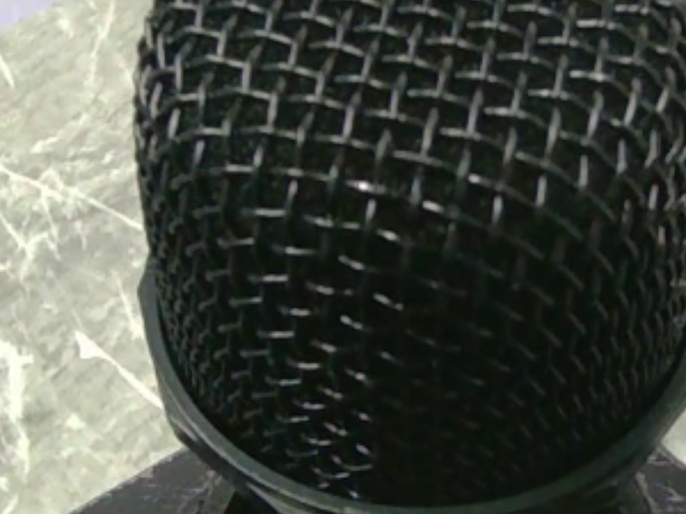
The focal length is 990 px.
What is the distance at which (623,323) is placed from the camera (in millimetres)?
73

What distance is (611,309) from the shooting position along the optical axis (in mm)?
71

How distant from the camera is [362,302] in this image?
6.6 cm

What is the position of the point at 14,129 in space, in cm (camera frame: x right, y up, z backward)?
(-21.9, 8.7, -71.3)

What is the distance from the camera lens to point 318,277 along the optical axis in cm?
6.6

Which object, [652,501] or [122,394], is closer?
[652,501]

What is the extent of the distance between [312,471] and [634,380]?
0.03 m

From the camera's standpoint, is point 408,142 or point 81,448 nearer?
point 408,142

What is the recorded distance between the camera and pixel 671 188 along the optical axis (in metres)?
0.07

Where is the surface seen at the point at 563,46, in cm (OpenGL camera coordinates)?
(1.5, 1.5, -6.7)

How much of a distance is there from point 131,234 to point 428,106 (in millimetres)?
594

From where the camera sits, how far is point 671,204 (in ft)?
0.23

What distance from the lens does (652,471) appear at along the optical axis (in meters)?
0.10

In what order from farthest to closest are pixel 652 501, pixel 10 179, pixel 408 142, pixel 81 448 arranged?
pixel 10 179
pixel 81 448
pixel 652 501
pixel 408 142

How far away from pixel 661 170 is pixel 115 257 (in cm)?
58.5

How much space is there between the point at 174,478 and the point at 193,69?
51 mm

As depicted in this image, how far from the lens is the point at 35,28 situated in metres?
0.78

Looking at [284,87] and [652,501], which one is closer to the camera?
[284,87]

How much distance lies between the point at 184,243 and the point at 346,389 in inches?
0.59

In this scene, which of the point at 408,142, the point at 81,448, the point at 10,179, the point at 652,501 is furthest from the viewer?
the point at 10,179

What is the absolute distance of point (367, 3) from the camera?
67 mm

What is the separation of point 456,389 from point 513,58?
2.4 cm

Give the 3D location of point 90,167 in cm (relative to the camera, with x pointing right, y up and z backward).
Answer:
(-16.3, 5.9, -68.3)
